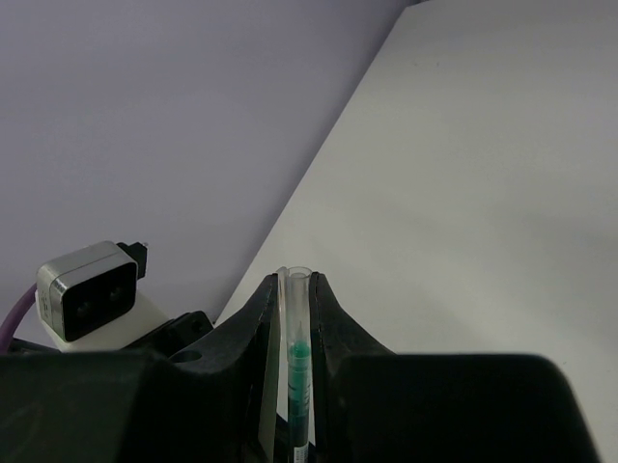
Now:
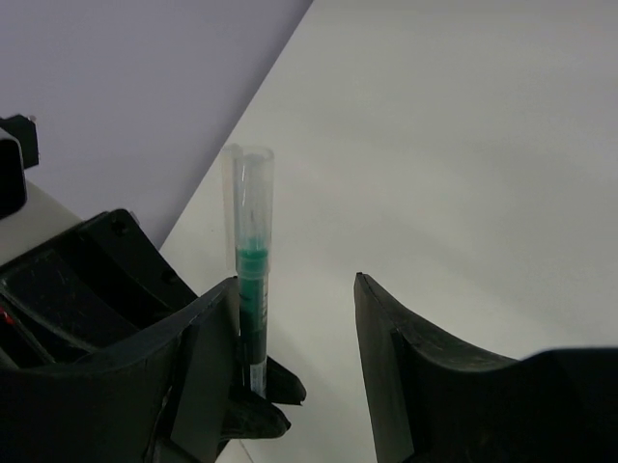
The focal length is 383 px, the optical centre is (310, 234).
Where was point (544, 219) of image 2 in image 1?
[591, 276]
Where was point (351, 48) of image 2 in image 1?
[398, 116]
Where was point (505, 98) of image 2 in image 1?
[546, 156]
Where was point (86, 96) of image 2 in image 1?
[170, 170]
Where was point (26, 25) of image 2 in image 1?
[129, 118]
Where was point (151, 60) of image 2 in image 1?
[223, 137]
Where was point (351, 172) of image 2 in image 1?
[398, 230]
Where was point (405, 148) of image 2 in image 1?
[449, 206]
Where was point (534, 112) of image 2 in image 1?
[575, 168]
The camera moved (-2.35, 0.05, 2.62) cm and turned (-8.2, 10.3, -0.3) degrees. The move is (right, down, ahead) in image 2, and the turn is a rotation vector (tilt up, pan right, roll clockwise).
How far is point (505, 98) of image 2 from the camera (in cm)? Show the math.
Same point in image 1: (546, 156)
Lens distortion: small
With the camera's turn undone = (546, 156) rotated by (8.2, -10.3, 0.3) degrees = (467, 107)
Shift in x = 467 − 505 = -38 px
Pixels from centre = 467 − 310 = 157 px
Depth = (focal length × move right − pixels from centre × move ahead) / shift = (383 × (-2.35) − 157 × 2.62) / (-38) = (-900.05 − 411.34) / (-38) = -1311.39 / (-38) = 34.5 cm
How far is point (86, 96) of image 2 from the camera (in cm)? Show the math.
Same point in image 1: (170, 170)
Lens distortion: small
With the camera's turn undone = (170, 170) rotated by (8.2, -10.3, 0.3) degrees = (79, 102)
Shift in x = 79 − 86 = -7 px, too small to triangulate
Depth by eye ≈ 52.6 cm
